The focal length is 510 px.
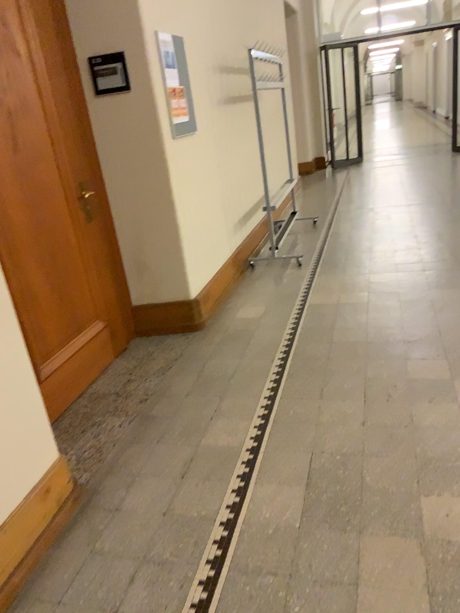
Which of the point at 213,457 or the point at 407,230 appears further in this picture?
the point at 407,230

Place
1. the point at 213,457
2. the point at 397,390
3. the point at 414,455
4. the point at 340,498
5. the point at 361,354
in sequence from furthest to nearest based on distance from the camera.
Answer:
the point at 361,354 → the point at 397,390 → the point at 213,457 → the point at 414,455 → the point at 340,498

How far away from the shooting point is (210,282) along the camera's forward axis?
383 cm

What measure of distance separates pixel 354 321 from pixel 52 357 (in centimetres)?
183

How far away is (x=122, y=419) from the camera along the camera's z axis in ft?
8.33

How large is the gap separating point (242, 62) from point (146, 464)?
12.5 ft

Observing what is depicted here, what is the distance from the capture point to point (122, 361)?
10.3ft

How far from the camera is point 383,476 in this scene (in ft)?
6.29

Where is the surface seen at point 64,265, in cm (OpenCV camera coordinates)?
(-89, -18, 275)

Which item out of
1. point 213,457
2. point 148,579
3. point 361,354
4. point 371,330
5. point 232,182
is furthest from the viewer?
point 232,182

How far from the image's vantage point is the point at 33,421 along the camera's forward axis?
5.97 ft

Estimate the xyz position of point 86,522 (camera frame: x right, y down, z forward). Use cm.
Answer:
(-53, 83, 191)

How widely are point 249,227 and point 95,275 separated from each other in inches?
83.3

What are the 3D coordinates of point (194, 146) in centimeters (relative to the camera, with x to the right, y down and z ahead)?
(-24, -106, 353)

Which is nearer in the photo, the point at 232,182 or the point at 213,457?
the point at 213,457

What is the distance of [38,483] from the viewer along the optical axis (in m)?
1.83

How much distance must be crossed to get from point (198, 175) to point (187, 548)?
2577 mm

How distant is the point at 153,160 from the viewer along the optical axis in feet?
10.1

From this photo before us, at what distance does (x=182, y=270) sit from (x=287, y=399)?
4.03ft

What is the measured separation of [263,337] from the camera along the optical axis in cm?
320

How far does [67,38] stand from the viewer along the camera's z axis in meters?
2.86

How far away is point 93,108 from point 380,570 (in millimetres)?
2755

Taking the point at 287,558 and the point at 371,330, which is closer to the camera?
the point at 287,558
